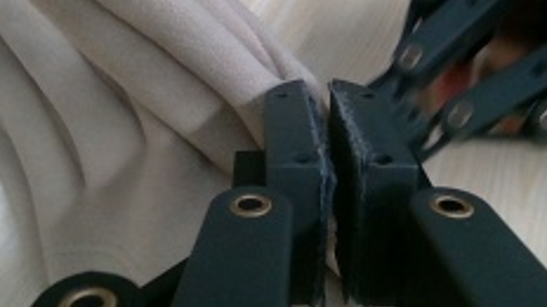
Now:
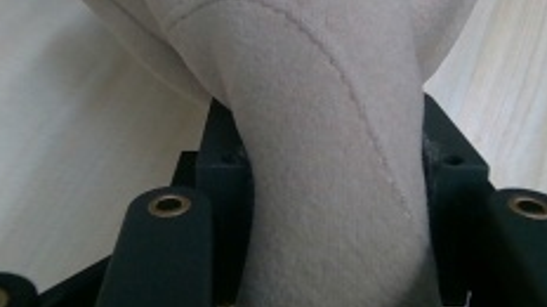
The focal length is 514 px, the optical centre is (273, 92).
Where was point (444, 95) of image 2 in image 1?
out of view
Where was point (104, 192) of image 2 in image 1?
out of view
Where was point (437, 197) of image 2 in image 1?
on the gripper
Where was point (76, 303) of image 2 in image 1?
on the gripper
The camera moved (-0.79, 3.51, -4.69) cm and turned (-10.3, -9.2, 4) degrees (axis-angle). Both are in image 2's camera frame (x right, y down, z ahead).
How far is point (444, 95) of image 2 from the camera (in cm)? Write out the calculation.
Match in image 1: out of view, so can't triangulate
Depth by eye ≈ 20.8 cm
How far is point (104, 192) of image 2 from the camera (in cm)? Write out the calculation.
Match in image 1: out of view, so can't triangulate
Depth by eye ≈ 16.4 cm
